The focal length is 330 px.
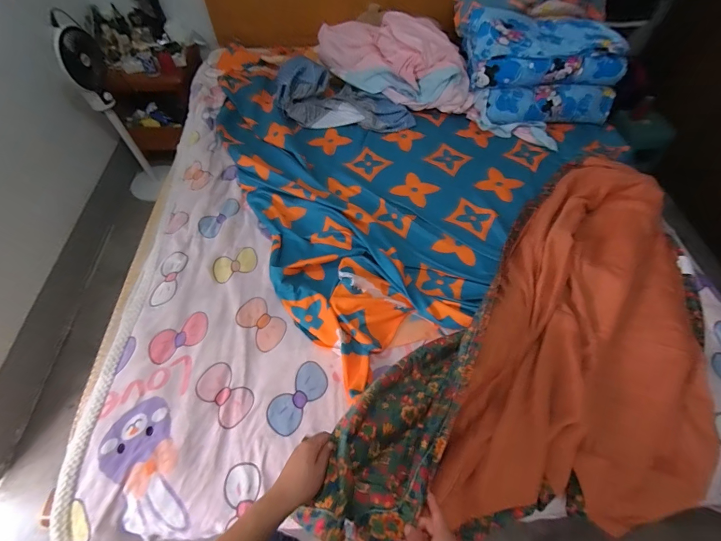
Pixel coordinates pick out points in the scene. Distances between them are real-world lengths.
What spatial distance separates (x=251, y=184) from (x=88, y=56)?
114.9 cm

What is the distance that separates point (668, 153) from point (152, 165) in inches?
122.24

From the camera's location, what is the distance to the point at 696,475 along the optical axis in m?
0.736

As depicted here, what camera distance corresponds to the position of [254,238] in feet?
3.675

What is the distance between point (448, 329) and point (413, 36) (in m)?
1.228

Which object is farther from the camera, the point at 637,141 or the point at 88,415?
the point at 637,141

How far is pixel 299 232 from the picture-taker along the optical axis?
1103mm

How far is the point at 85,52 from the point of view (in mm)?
1551

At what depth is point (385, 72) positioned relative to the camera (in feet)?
4.994

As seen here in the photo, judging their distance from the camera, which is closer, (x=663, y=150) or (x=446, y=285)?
(x=446, y=285)

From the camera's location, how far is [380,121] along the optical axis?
1.420 meters

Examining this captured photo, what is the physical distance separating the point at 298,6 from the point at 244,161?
131.4 centimetres

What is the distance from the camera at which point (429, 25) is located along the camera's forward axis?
1.416m

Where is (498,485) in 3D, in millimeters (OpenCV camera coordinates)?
(283, 440, 681)

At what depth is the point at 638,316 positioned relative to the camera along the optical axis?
35.87 inches

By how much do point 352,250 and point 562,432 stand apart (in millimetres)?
698

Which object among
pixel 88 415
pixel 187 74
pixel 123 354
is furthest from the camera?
pixel 187 74

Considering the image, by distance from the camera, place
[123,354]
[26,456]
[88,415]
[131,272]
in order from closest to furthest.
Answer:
[88,415]
[123,354]
[131,272]
[26,456]

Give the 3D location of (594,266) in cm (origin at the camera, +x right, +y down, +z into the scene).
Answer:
(63.8, -1.0, 90.8)

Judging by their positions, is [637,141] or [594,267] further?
[637,141]

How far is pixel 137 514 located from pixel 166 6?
2.441 meters

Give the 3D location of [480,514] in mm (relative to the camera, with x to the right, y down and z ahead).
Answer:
(242, 492, 672)

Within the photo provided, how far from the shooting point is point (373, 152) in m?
1.354
